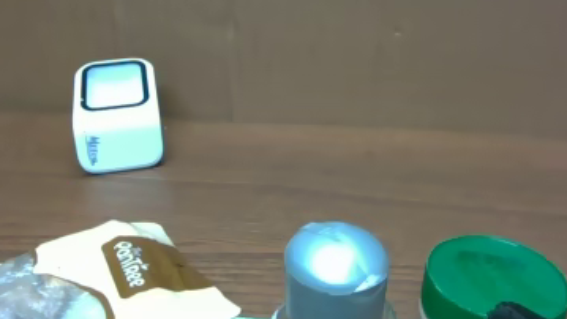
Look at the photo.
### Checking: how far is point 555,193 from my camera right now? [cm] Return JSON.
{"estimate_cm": 49.6}

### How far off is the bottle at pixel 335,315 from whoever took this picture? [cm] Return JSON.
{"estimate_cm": 14.7}

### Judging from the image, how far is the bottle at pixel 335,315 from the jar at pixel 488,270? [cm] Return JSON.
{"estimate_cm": 15.5}

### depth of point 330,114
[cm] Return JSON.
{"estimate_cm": 62.6}

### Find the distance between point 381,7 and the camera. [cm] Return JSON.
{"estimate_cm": 55.9}

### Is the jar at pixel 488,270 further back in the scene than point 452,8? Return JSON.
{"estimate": false}

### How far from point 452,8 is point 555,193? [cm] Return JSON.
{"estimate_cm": 21.0}

